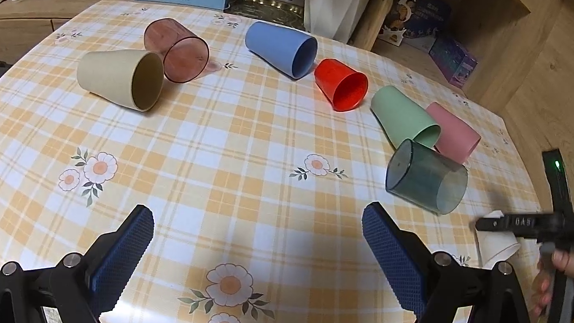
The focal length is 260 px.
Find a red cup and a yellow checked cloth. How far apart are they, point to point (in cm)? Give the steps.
Red cup: at (336, 83), depth ~ 33.6 cm
Yellow checked cloth: at (259, 275), depth ~ 19.5 cm
Offset across the image ~ 21.4 cm
Depth offset = 33.6 - 19.5 = 14.1 cm
Total distance = sqrt(offset across the image**2 + depth offset**2) = sqrt(21.4**2 + 14.1**2) = 25.6 cm
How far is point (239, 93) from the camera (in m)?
0.35
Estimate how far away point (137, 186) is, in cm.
22.9
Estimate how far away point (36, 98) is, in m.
0.27
